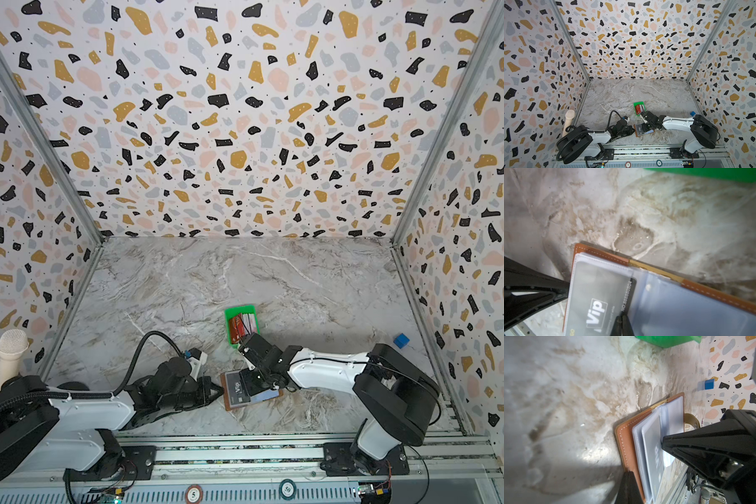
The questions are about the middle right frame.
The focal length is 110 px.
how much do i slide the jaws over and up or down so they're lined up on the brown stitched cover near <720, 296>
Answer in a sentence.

It needs 6.8 cm to the right and 3.4 cm up.

